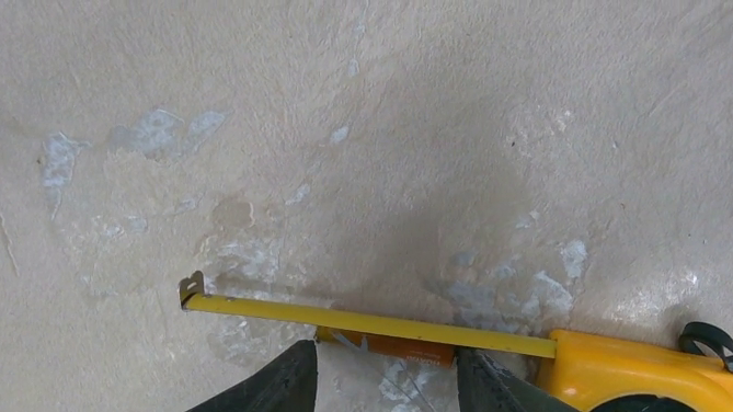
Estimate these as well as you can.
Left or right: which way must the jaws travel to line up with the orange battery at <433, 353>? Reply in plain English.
Compared with the jaws, the orange battery at <433, 353> is off to the right.
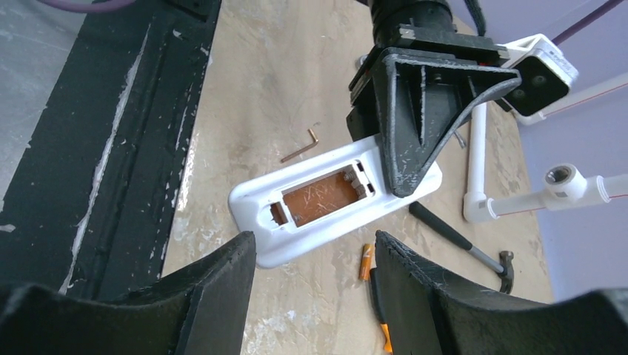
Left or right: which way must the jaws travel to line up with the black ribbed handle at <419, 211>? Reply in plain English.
Compared with the jaws, the black ribbed handle at <419, 211> is off to the right.
